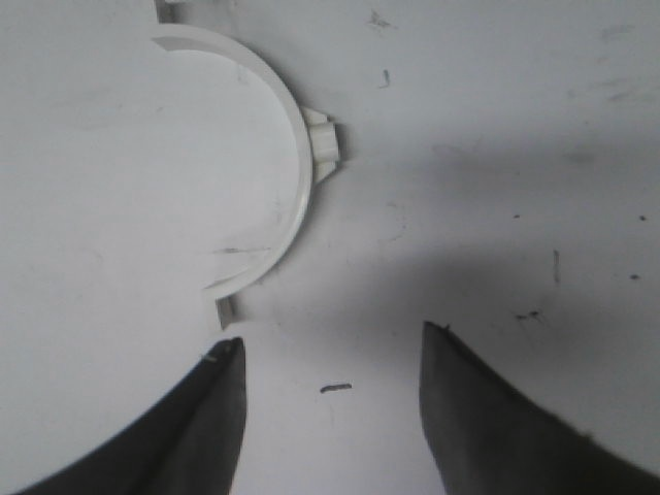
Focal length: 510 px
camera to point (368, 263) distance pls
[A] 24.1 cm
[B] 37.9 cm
A
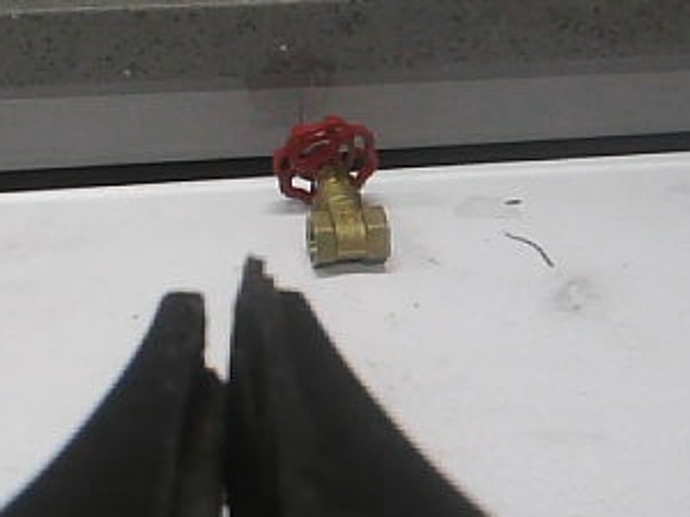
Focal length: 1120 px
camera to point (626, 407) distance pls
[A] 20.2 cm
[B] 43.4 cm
B
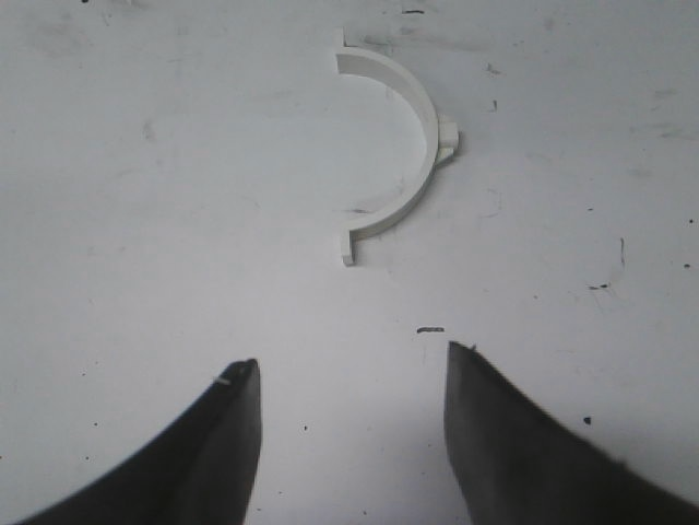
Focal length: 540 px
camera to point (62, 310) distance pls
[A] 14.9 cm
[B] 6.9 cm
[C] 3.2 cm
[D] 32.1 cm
D
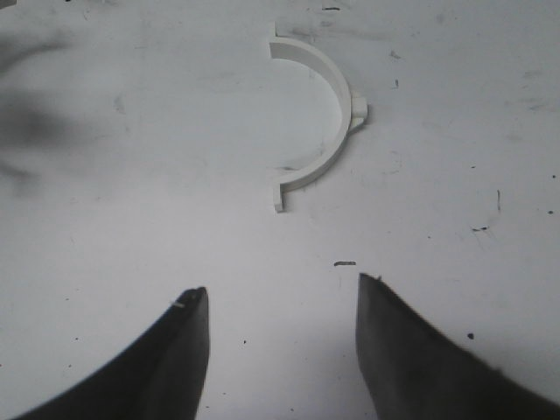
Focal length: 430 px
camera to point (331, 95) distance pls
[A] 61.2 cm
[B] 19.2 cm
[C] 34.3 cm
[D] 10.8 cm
C
